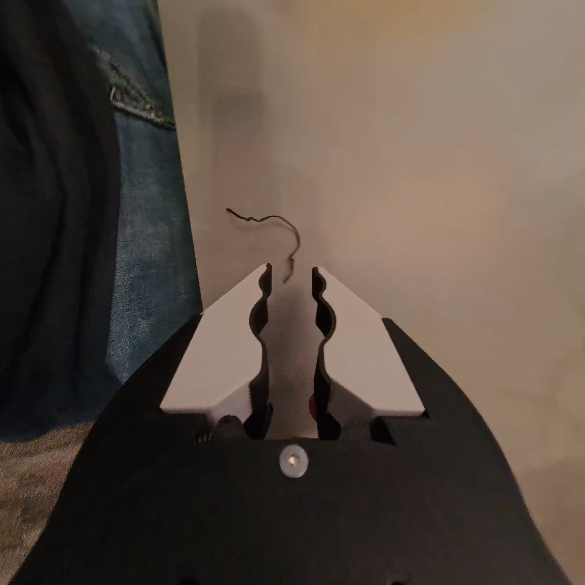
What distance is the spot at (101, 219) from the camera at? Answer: 6.9 inches.
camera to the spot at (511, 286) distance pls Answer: 7.3 inches.
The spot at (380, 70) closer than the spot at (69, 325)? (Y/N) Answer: N.
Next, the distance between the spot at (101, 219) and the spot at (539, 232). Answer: 13.0 inches.
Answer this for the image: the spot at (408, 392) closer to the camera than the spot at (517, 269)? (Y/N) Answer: Y.
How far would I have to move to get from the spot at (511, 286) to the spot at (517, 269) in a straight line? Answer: 0.6 inches.
